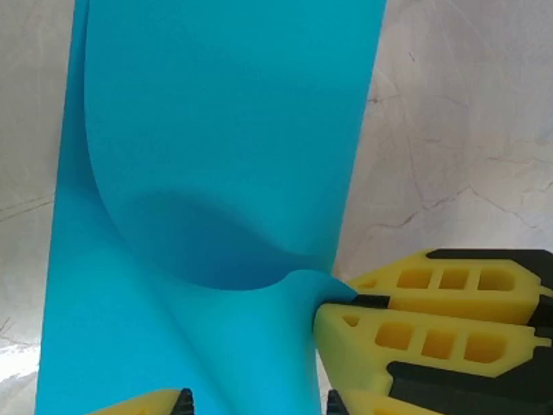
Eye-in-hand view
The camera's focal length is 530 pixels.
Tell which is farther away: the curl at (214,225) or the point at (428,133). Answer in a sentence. The point at (428,133) is farther.
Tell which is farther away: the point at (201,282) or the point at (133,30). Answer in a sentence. The point at (201,282) is farther.
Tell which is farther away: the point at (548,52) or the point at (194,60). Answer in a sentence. The point at (548,52) is farther.
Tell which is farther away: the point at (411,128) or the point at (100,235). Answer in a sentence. The point at (411,128) is farther.
